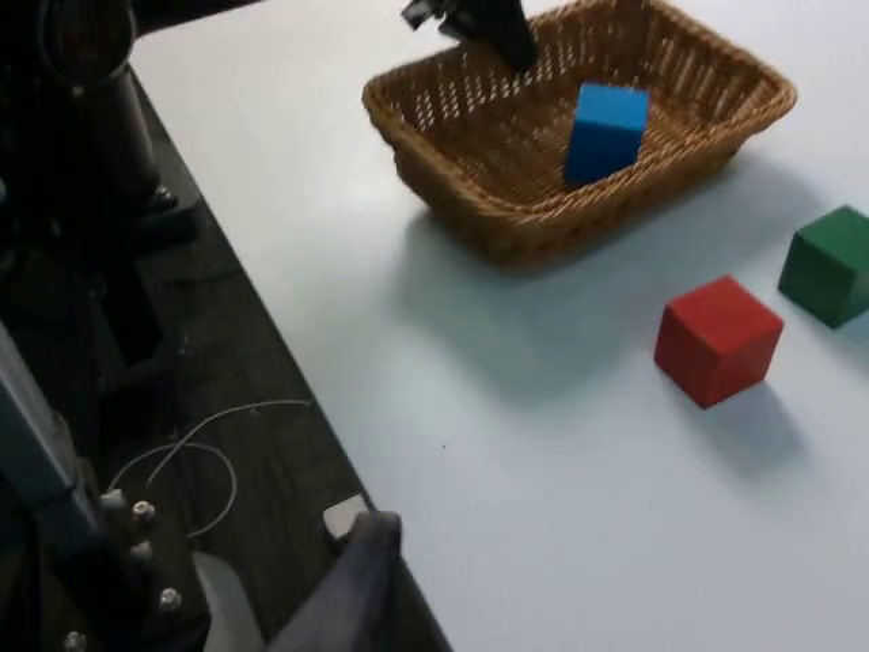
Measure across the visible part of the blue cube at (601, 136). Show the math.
Actual span ≈ 5.0 cm
Edge pixels: (571, 130), (639, 144)
Apparent span = √((639 - 571)² + (144 - 130)²) = 69 px
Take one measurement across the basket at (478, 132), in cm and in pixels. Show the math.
Actual span ≈ 28.6 cm
Edge pixels: (413, 190), (740, 49)
Apparent span = √((740 - 413)² + (190 - 49)²) = 356 px
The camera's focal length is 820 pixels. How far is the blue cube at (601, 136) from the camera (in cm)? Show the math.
Distance = focal length × actual span / apparent span = 820 × 5.0 / 69 = 59.4 cm
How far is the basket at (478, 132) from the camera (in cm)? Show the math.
Distance = focal length × actual span / apparent span = 820 × 28.6 / 356 = 65.9 cm
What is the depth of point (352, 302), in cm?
58.1
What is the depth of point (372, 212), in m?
0.655
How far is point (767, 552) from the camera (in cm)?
42.9
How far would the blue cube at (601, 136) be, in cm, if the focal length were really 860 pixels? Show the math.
Distance = focal length × actual span / apparent span = 860 × 5.0 / 69 = 62.3 cm
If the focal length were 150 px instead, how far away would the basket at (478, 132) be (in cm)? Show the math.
Distance = focal length × actual span / apparent span = 150 × 28.6 / 356 = 12.1 cm
